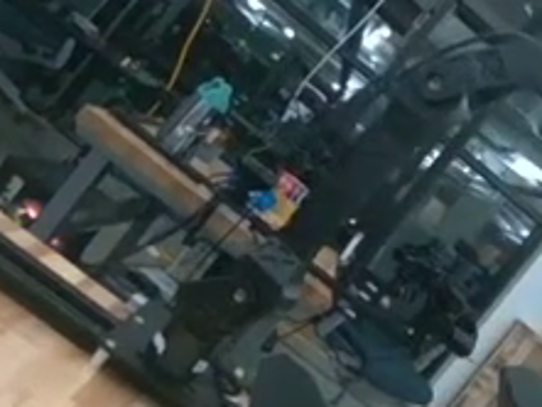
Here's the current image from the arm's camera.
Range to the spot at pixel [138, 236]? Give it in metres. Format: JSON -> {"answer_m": 3.08}
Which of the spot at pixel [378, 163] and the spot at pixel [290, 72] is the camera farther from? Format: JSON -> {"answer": "spot at pixel [290, 72]"}
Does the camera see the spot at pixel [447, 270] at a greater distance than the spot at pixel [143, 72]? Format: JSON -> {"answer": false}
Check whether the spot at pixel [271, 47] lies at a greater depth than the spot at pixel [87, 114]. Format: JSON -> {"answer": true}
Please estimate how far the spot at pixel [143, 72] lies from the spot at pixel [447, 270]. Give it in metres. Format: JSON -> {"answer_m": 2.27}
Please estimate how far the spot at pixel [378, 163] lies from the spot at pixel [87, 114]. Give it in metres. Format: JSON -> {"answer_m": 1.35}
